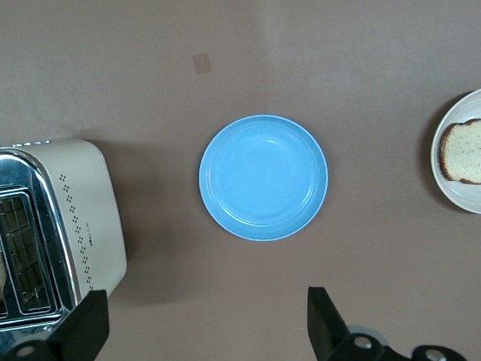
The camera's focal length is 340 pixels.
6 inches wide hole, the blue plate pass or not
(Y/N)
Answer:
N
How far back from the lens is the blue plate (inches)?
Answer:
21.0
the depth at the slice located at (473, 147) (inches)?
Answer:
20.1
